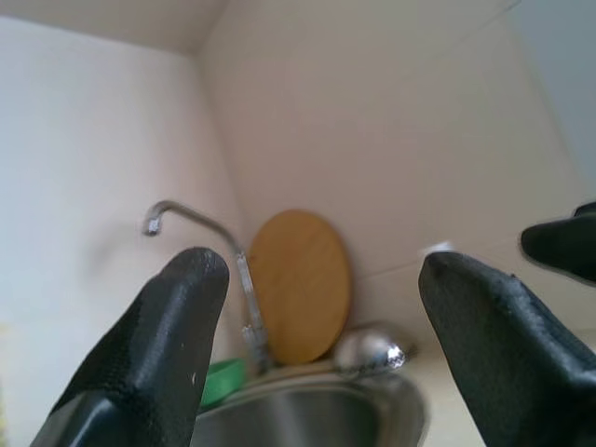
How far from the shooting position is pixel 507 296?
70 millimetres

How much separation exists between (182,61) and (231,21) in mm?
171

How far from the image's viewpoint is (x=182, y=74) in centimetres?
93.5

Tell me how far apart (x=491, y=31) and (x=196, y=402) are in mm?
526

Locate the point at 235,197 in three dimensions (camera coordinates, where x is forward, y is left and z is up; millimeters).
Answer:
(892, 154, 62)

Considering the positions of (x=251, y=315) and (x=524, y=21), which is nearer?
(x=524, y=21)

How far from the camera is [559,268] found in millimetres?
165

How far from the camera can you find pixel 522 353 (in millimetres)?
63

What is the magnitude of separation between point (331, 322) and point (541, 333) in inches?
22.95

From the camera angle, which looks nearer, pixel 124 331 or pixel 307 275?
pixel 124 331

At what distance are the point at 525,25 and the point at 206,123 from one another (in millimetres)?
695

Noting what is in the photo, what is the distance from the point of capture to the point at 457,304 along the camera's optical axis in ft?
0.274

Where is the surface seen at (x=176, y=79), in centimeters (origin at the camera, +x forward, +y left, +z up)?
(92.0, 30.2, 35.1)

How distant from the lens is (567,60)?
0.399 meters

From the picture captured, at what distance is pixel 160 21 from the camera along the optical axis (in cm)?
86.7

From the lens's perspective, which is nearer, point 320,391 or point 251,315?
point 320,391

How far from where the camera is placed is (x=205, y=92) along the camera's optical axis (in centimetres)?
95.7

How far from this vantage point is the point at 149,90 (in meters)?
0.867

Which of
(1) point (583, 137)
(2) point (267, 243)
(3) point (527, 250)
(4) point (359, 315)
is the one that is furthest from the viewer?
(2) point (267, 243)

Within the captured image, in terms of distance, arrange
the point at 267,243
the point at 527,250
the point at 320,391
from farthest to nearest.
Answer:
the point at 267,243, the point at 320,391, the point at 527,250

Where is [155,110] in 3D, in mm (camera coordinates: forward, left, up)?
(856, 330, 257)

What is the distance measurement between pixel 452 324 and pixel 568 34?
1.491ft
